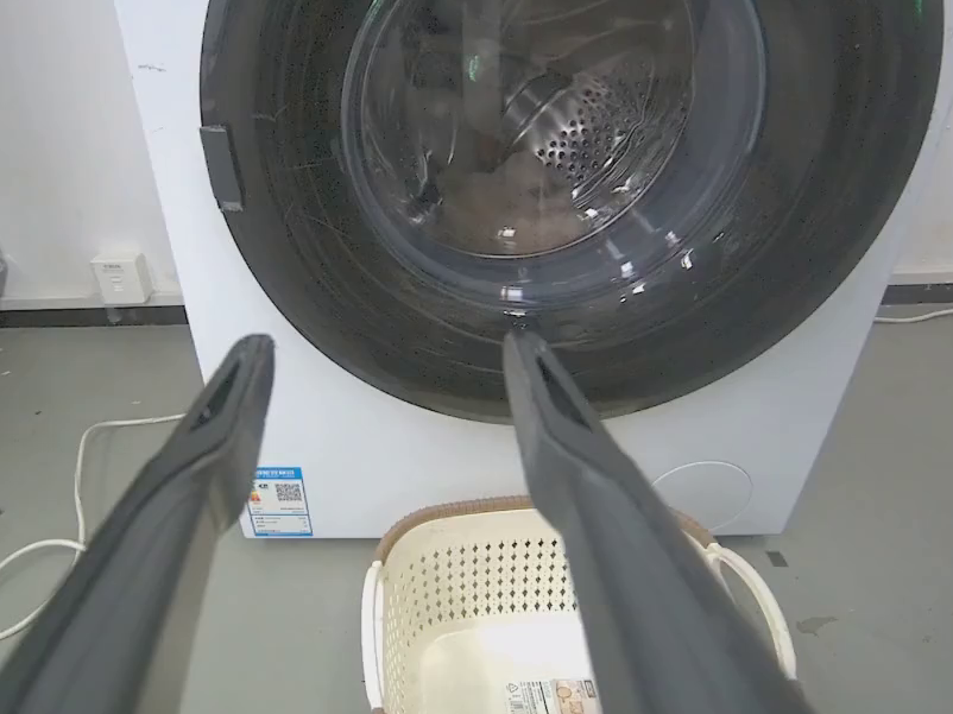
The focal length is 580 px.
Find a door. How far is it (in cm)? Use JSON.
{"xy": [304, 259], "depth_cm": 46.4}
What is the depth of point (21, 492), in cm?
80.6
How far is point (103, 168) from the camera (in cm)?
104.4
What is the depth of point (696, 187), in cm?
47.4
